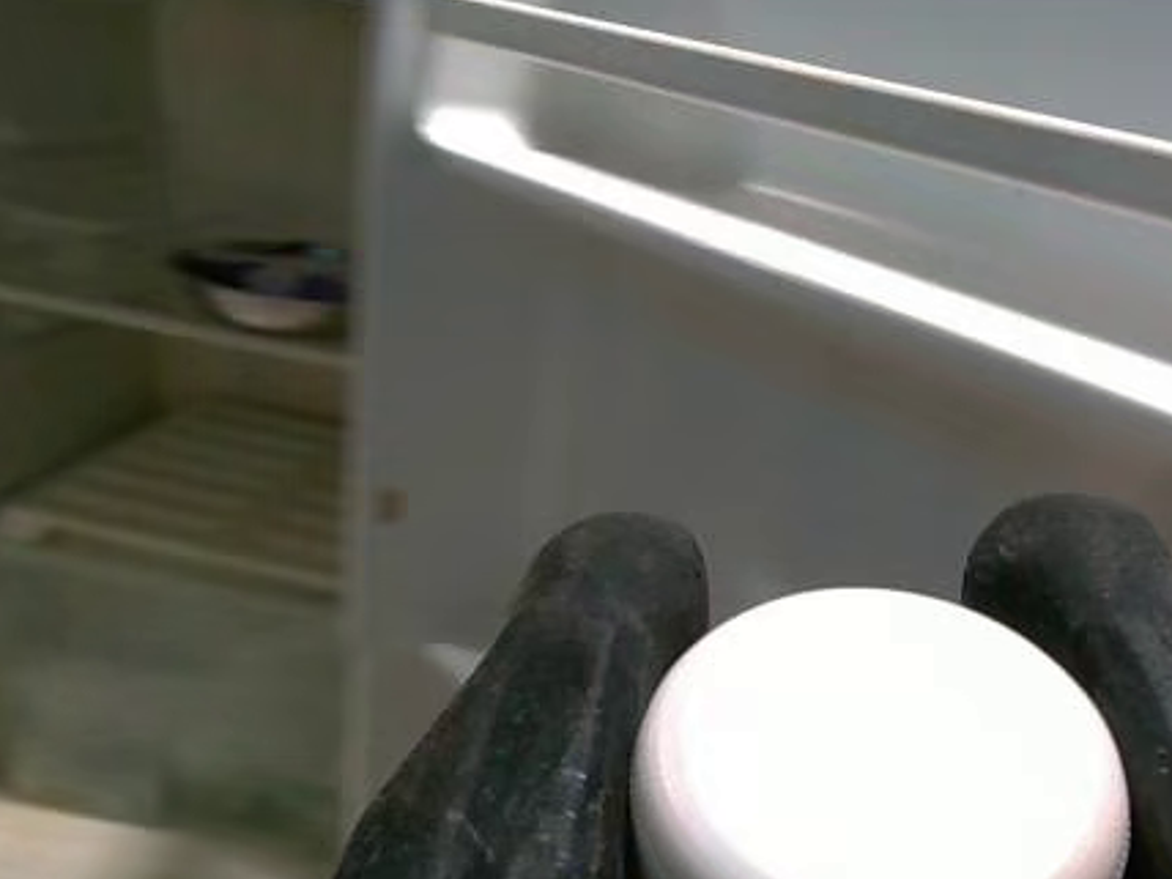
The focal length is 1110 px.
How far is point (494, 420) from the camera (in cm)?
45.8
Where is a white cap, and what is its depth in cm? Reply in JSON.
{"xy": [883, 811], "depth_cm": 6.1}
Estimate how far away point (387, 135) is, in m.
0.40
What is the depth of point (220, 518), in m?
0.79
